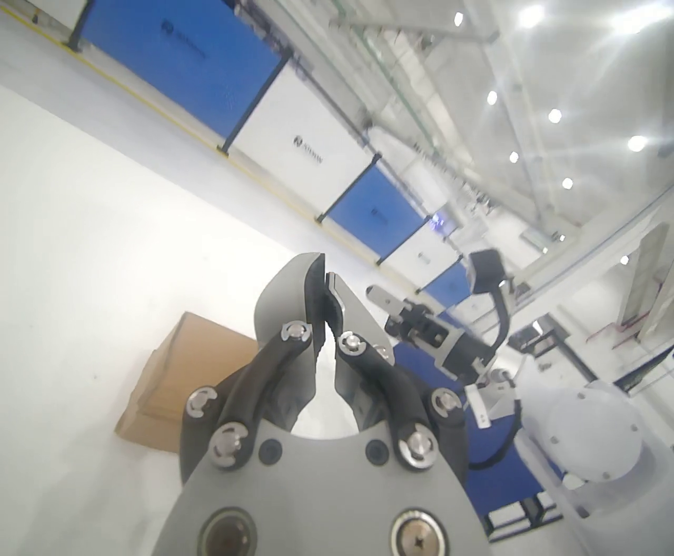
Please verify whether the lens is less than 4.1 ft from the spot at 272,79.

no

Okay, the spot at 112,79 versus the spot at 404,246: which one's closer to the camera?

Going with the spot at 112,79.

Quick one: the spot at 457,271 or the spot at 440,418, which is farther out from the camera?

That would be the spot at 457,271.

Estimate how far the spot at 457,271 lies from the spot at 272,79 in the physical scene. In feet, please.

13.5 ft

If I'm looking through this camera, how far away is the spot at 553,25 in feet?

Approximately 9.6 ft.

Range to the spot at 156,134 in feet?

It's 6.4 ft away.

